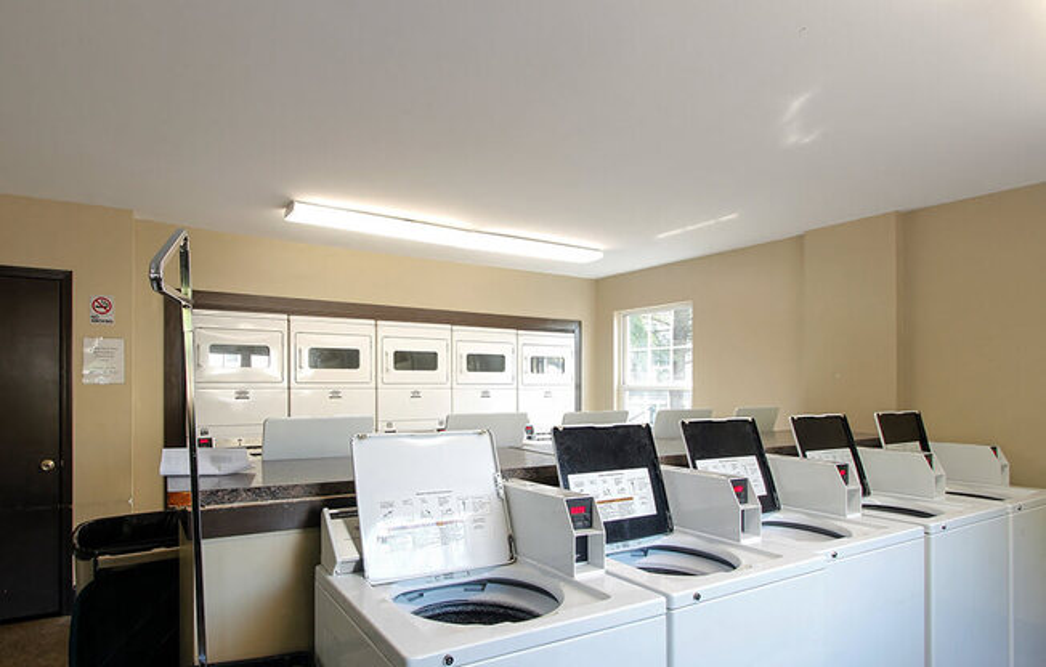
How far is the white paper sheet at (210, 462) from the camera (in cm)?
207.0
